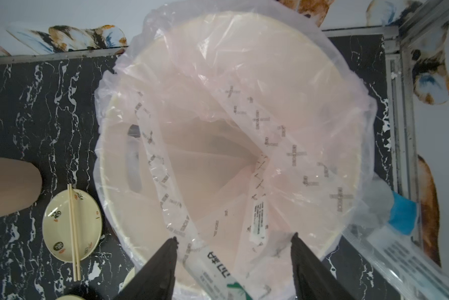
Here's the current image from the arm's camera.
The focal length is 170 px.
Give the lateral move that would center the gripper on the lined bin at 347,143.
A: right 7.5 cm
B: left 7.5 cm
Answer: A: right 7.5 cm
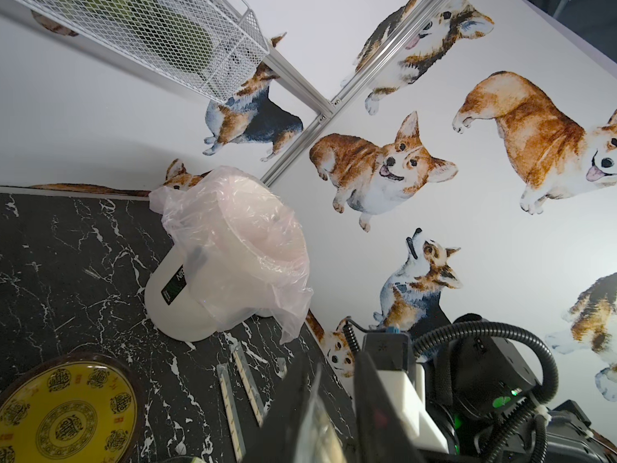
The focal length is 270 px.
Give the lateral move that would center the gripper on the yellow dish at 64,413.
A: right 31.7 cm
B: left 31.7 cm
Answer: B: left 31.7 cm
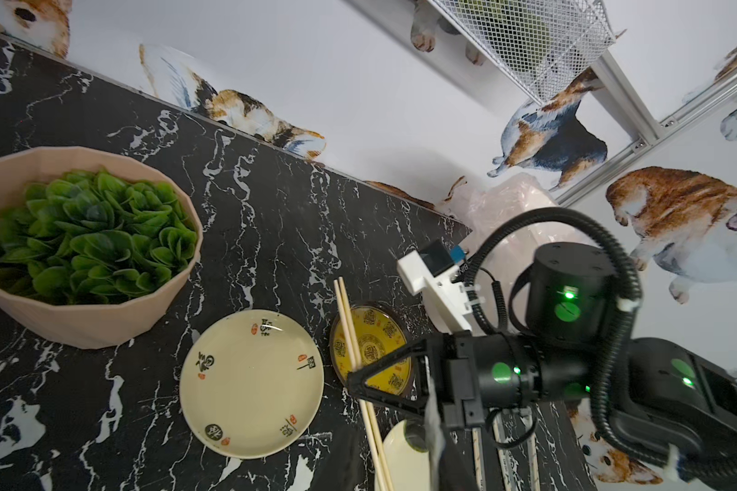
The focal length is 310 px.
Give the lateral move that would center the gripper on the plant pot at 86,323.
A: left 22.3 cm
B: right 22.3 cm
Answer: A: left 22.3 cm
